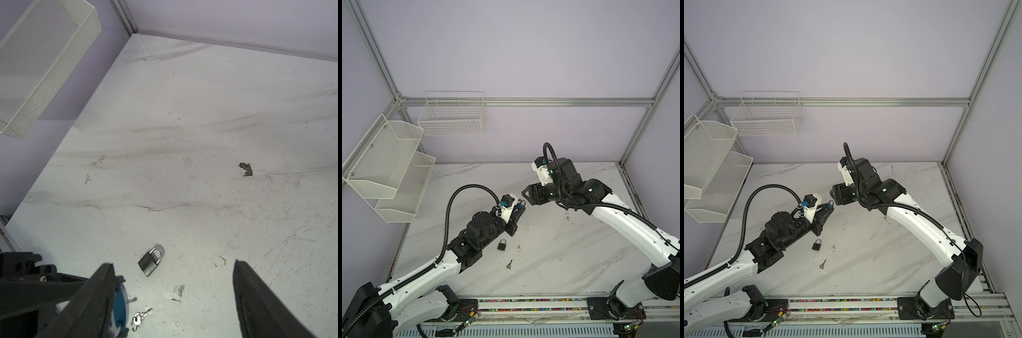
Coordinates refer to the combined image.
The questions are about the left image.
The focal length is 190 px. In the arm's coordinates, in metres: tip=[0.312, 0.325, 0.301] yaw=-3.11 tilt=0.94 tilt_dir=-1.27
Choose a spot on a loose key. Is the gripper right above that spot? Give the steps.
Loose key: at (142, 316)
Where the gripper would land: (224, 259)
Offset right in the picture ≈ -0.158 m
Offset up in the picture ≈ -0.088 m
Picture right, in the arm's axes = (cos(yaw), sin(yaw)) = (cos(-3.11), sin(-3.11)) = (-1.000, -0.032)
Picture up, in the arm's axes = (-sin(yaw), cos(yaw)) = (0.032, -1.000)
Move = offset right × picture right + offset up × picture up = -0.158 × (-1.000, -0.032) + (-0.088) × (0.032, -1.000) = (0.155, 0.093) m
New position = tip + move = (0.312, 0.325) + (0.155, 0.093) = (0.467, 0.418) m
Length of the move = √(0.155² + 0.093²) = 0.181 m
Lined up (within 0.02 m)? 0.181 ≥ 0.02, so no
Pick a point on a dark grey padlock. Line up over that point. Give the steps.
Dark grey padlock: at (151, 262)
Where the gripper would land: (224, 259)
Offset right in the picture ≈ -0.137 m
Offset up in the picture ≈ -0.004 m
Picture right, in the arm's axes = (cos(yaw), sin(yaw)) = (cos(-3.11), sin(-3.11)) = (-1.000, -0.032)
Picture up, in the arm's axes = (-sin(yaw), cos(yaw)) = (0.032, -1.000)
Move = offset right × picture right + offset up × picture up = -0.137 × (-1.000, -0.032) + (-0.004) × (0.032, -1.000) = (0.137, 0.008) m
New position = tip + move = (0.312, 0.325) + (0.137, 0.008) = (0.449, 0.333) m
Length of the move = √(0.137² + 0.008²) = 0.137 m
Already lined up (within 0.02 m)? 0.137 ≥ 0.02, so no
